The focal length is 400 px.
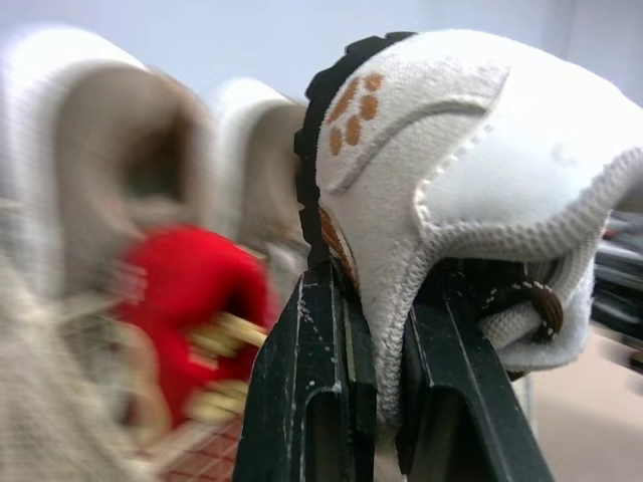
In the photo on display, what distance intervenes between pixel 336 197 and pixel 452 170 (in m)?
0.025

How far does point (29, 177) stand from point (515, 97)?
230mm

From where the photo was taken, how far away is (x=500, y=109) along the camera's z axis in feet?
0.204

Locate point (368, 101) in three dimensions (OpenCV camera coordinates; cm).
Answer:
(0.8, -2.6, 7.5)

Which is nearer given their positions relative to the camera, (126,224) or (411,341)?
(411,341)

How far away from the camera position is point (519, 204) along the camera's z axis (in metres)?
0.058

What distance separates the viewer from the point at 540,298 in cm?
6.6

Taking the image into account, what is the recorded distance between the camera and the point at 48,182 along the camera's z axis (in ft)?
0.667

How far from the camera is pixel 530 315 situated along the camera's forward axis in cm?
6.8

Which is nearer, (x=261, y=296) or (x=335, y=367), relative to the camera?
(x=335, y=367)

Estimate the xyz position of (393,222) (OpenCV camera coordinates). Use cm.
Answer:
(1.1, -0.2, 6.5)

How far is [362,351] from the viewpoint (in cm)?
6.2

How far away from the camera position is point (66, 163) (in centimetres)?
20.4

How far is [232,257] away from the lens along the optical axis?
177 millimetres

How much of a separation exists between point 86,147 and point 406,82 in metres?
0.195

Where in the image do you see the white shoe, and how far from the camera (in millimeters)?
[452,182], 61 millimeters

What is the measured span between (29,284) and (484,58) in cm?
24.1
